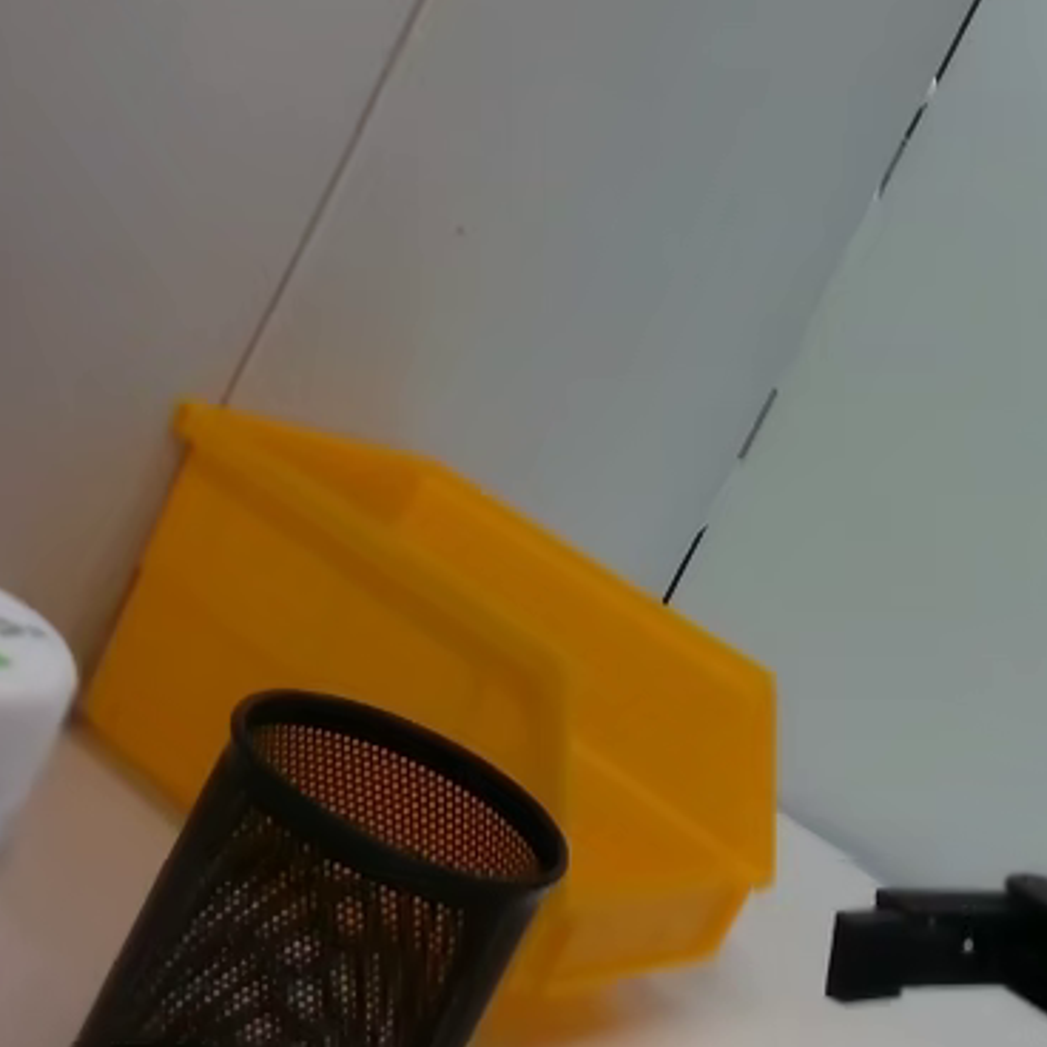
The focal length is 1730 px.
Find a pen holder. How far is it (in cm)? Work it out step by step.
Pixel: (359, 874)
Edge pixels: (152, 891), (466, 1044)
Size in the image = √((466 − 152)² + (1044 − 891)²) = 349 px
Actual size ≈ 7.7 cm
Distance = focal length × actual size ÷ size in the image = 1730 × 7.7 ÷ 349 = 38.2 cm
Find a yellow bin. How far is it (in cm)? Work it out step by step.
Pixel: (314, 561)
Edge pixels: (151, 545), (748, 887)
Size in the image = √((748 − 151)² + (887 − 545)²) = 688 px
Actual size ≈ 23.6 cm
Distance = focal length × actual size ÷ size in the image = 1730 × 23.6 ÷ 688 = 59.3 cm
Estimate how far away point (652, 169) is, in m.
0.75
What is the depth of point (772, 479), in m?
0.97
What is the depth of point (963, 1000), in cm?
79.5
